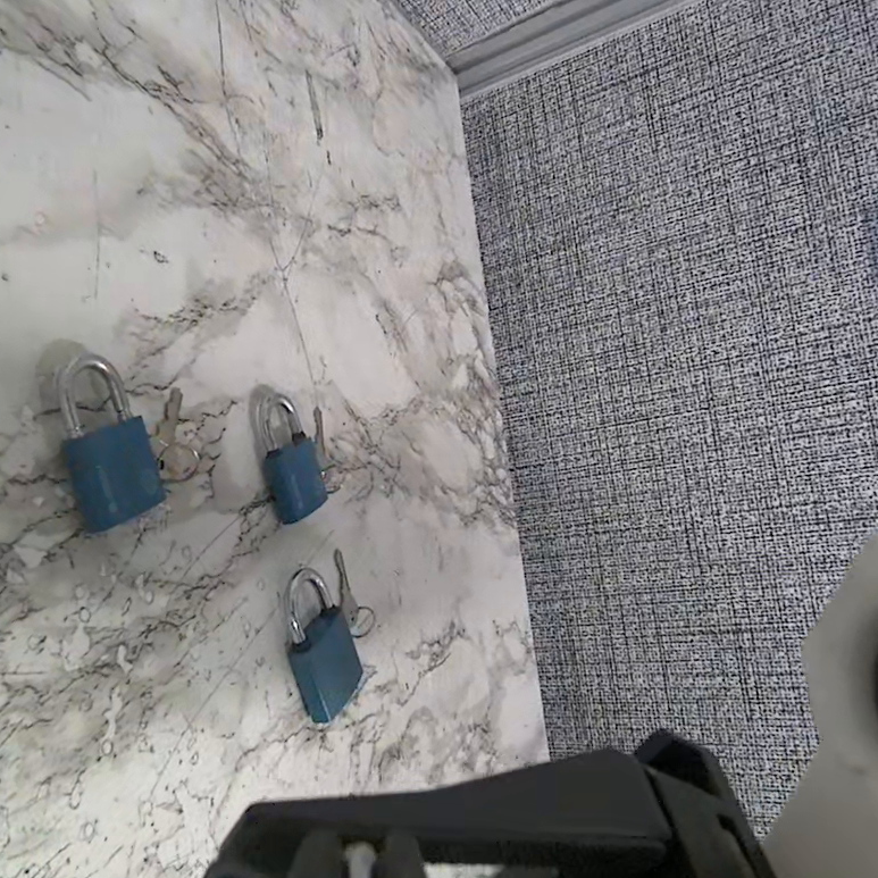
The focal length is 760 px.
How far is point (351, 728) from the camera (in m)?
0.431
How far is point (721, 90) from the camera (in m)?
0.708
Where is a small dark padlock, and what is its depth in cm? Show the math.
Pixel: (292, 462)
Endpoints: (277, 390), (302, 518)
Apparent size = sqrt((302 - 277)^2 + (518 - 390)^2) = 130 px
Physical size ≈ 6.5 cm
Depth = focal length * physical size / apparent size = 760 * 6.5 / 130 = 38.0 cm
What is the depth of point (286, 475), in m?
0.392
